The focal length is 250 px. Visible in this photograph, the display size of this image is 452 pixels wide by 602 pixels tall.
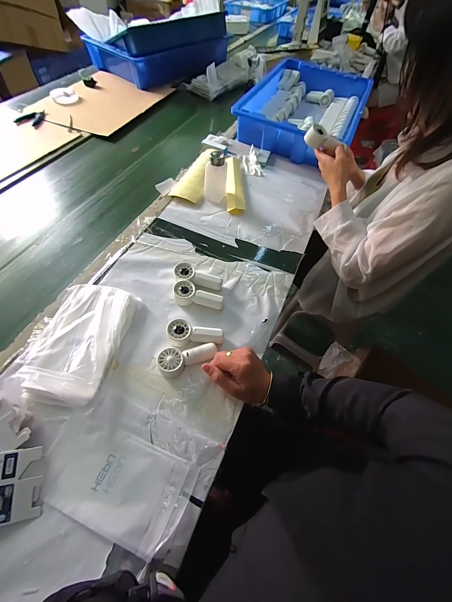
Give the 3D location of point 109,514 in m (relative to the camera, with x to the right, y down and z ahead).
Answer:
(-0.163, 0.297, 0.343)

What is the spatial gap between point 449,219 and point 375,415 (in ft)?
1.282

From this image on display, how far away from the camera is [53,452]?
0.379 metres

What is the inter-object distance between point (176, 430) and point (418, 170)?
667 mm

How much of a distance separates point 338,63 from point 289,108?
0.760 metres

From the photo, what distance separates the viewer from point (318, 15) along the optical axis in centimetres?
134.1

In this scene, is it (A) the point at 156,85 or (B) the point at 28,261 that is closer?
(B) the point at 28,261

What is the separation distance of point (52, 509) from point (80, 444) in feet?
0.266

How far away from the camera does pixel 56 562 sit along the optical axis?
12.48 inches

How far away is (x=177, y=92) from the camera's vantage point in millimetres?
1132

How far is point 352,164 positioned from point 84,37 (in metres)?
1.362

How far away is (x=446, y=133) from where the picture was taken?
0.433m

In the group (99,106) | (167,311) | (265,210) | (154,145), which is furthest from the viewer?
(99,106)

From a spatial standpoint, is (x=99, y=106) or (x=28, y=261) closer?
(x=28, y=261)

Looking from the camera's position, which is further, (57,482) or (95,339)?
(95,339)

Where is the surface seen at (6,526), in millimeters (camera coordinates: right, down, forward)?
(-295, 304, 332)

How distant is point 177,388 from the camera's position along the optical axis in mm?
447

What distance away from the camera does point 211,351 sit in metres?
0.465

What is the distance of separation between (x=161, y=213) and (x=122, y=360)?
0.427 m

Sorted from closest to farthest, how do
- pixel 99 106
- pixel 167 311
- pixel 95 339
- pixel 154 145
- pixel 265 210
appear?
pixel 95 339, pixel 167 311, pixel 265 210, pixel 154 145, pixel 99 106

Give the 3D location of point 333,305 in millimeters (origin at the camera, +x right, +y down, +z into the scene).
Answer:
(346, 14, 792)

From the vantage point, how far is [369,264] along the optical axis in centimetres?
55.6

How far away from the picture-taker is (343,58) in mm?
1397
